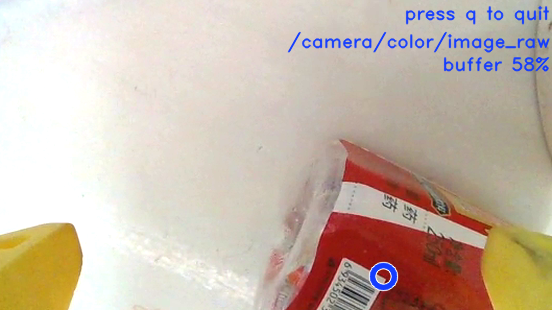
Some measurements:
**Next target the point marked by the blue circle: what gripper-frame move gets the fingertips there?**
Right 2.4 cm, down 1.0 cm, back 0.1 cm

